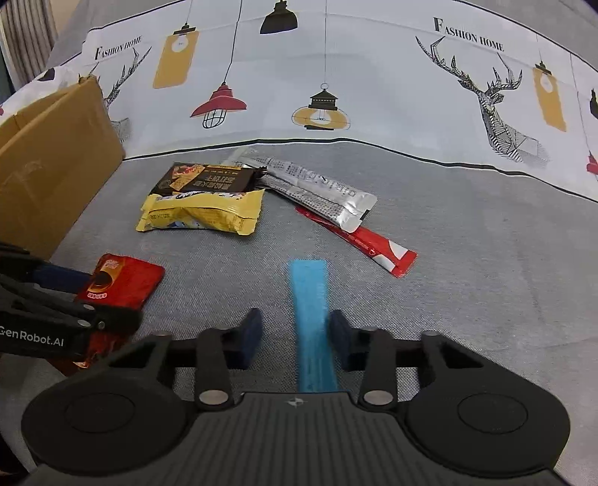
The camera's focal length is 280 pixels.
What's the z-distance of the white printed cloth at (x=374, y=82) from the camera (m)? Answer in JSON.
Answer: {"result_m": 0.289}
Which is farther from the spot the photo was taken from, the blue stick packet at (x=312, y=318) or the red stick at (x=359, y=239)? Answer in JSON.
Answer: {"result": "red stick"}
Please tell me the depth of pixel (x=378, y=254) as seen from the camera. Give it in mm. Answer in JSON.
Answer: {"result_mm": 189}
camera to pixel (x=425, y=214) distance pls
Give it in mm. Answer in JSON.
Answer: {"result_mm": 215}
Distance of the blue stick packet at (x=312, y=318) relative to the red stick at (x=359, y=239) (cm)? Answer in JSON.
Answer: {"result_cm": 7.0}
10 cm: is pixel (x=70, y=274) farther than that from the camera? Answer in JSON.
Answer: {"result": true}
